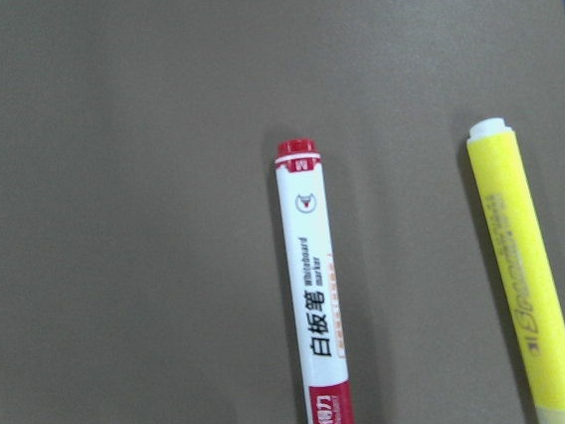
Determine whether point (558, 420) is located at a distance greater than 6.3 cm from the camera. (yes/no)

Yes

Determine whether point (390, 391) is located at a distance greater than 6.5 cm from the camera. (yes/no)

Yes

Determine whether point (175, 100) is located at a distance greater than 30 cm from the camera. (yes/no)

No

Determine whether point (147, 99) is located at a distance greater than 30 cm from the camera. (yes/no)

No

